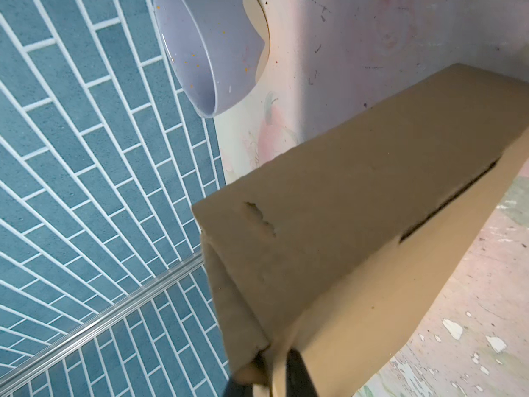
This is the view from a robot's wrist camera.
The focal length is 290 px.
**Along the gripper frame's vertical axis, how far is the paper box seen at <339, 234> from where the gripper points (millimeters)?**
38 millimeters up

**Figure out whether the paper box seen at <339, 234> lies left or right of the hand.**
Right

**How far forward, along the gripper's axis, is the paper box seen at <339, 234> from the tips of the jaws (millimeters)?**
13 millimeters

